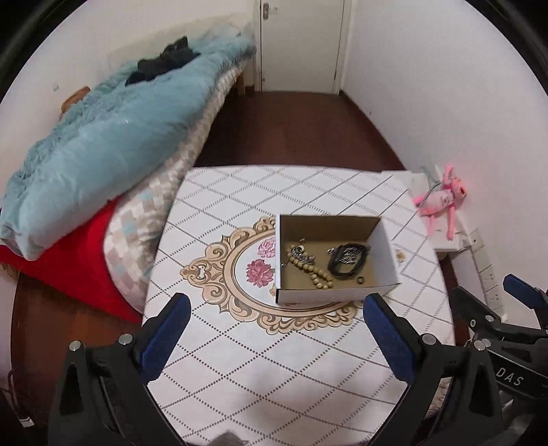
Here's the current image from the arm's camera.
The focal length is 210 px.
> How much farther from the camera is the point at column 334, row 89 than the point at column 276, row 342, in centimeters? Format: JSON
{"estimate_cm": 157.8}
> distance from the point at column 276, row 342 to the point at column 350, row 175, in centimeters? Format: JSON
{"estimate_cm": 39.8}
> How much distance separates the camera from the point at column 171, row 229, in centimeters? Format: JSON
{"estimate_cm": 37.8}
> Estimate depth: the point at column 331, row 127. Report lengths in centimeters. Format: JSON
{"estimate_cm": 144.2}
> From where the camera sits, does the point at column 247, row 81 lie nearer than the point at column 350, row 175? Format: JSON
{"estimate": false}
